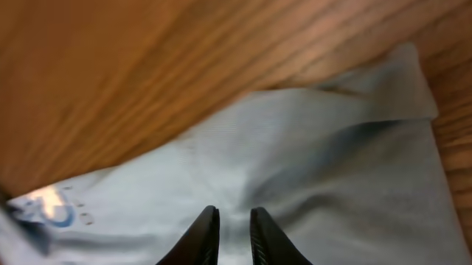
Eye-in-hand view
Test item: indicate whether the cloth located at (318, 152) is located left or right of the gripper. right
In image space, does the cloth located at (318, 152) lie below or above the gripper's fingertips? above
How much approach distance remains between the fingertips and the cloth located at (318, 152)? about 3.7 cm
